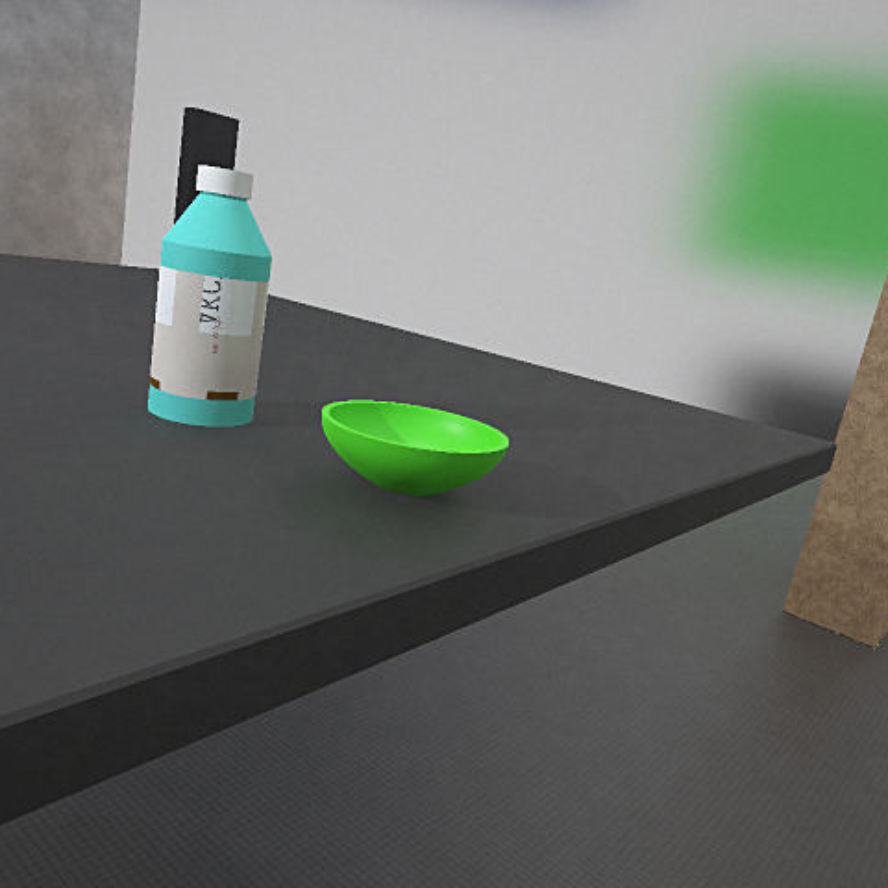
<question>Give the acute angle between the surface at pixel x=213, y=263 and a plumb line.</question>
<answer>0 deg</answer>
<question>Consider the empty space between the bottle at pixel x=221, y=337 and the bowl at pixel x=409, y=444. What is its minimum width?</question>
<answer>69 millimeters</answer>
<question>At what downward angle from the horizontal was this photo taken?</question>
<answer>14 deg</answer>
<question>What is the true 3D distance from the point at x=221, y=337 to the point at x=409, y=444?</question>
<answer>118 millimeters</answer>
